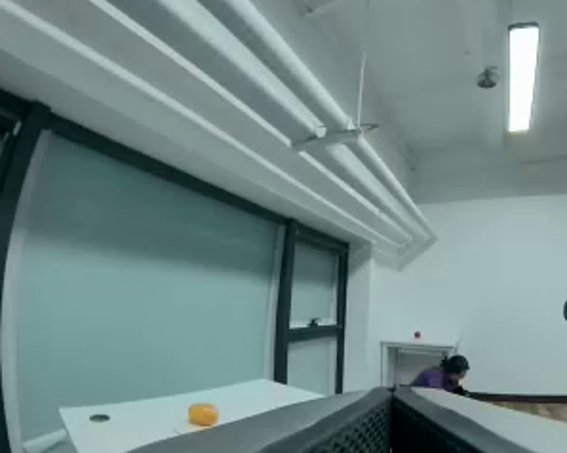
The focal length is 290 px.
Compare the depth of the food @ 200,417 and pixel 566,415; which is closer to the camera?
the food @ 200,417
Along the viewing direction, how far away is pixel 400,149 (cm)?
~335.3 cm
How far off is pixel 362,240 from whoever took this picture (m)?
~2.793 m
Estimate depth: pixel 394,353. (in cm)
~305.3 cm
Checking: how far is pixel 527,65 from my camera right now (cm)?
~138.5 cm
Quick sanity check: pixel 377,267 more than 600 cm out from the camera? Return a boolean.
false
